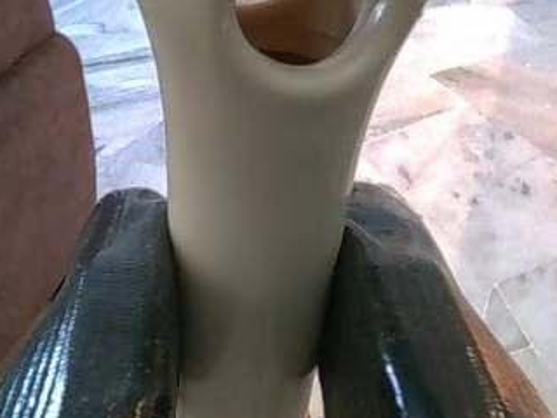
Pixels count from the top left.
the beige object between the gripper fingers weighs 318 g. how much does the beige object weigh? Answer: the beige object weighs 318 g.
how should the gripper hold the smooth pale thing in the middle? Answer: grip it evenly from both sides, firmly enough that its smooth surface doesn't slip.
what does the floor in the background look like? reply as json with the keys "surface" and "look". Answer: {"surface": "stone-like floor", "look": "pale, irregular pieces with visible joints"}
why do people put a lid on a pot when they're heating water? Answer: a lid keeps the heat and steam in, so the water boils faster.
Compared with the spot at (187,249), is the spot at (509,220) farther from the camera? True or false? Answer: true
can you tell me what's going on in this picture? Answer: two dark, shiny gripper fingers are on either side of a smooth beige object with a rounded opening near the top, above a pale stone-like floor.
